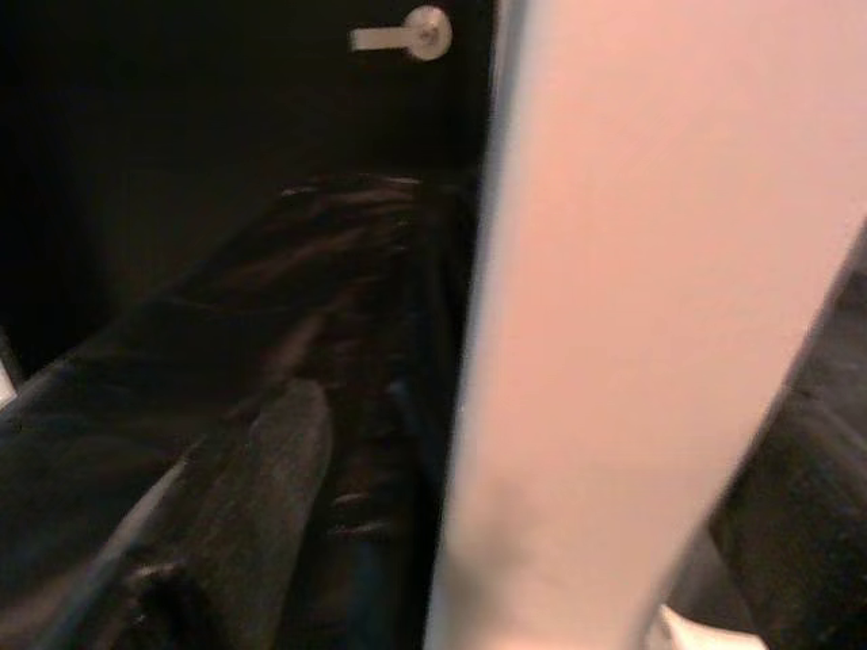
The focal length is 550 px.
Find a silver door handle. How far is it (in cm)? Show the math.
Position in the image: (408, 34)
Edge pixels: (350, 33), (451, 33)
Size in pixels = 451 - 350 = 101 px
True size ≈ 11.8 cm
Depth = focal length · true size / size in pixels = 550 · 11.8 / 101 = 64.3 cm
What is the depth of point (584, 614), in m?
0.095
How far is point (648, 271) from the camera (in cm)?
6.4
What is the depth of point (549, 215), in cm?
6.3
